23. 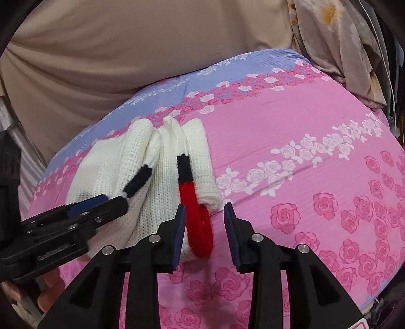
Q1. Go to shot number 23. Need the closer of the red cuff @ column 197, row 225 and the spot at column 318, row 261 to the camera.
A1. The spot at column 318, row 261.

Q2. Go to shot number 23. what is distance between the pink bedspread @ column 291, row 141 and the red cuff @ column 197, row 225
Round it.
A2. Around 19 centimetres.

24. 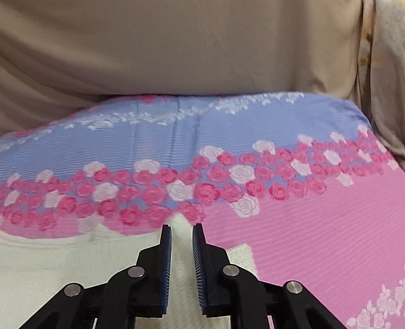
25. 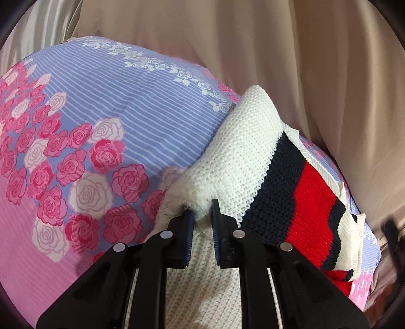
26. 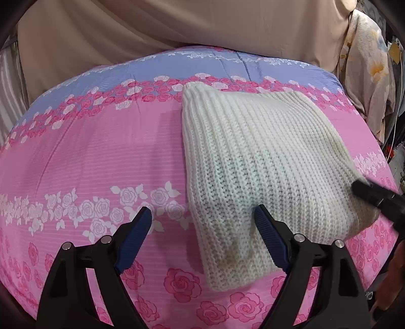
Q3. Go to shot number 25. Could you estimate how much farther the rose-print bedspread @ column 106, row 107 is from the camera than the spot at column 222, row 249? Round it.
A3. Around 11 centimetres.

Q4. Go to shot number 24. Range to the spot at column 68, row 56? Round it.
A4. Around 34 centimetres.

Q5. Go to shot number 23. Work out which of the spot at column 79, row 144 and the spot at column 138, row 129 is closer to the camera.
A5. The spot at column 138, row 129.

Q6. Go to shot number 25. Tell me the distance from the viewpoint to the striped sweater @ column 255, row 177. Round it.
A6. Around 15 centimetres.

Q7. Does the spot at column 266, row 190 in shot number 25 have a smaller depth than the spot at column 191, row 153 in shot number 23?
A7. Yes.

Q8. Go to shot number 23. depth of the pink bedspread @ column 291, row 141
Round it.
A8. Around 22 centimetres.

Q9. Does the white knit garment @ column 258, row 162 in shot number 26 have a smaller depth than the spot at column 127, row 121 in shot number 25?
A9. Yes.

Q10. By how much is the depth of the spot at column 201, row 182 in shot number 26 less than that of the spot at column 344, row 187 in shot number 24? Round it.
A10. 16 centimetres.

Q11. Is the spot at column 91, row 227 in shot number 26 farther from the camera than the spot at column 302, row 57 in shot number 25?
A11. No.

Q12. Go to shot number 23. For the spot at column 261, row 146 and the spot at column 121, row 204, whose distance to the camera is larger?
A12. The spot at column 261, row 146.

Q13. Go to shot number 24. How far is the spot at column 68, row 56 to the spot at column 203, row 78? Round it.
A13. Around 32 centimetres.

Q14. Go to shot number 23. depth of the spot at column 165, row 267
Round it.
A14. Around 6 centimetres.

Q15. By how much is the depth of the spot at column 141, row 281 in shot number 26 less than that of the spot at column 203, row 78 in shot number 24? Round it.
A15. 34 centimetres.

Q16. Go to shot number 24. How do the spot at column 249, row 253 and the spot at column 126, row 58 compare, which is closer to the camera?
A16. The spot at column 249, row 253.

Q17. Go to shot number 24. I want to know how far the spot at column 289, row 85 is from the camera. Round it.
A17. Around 48 centimetres.

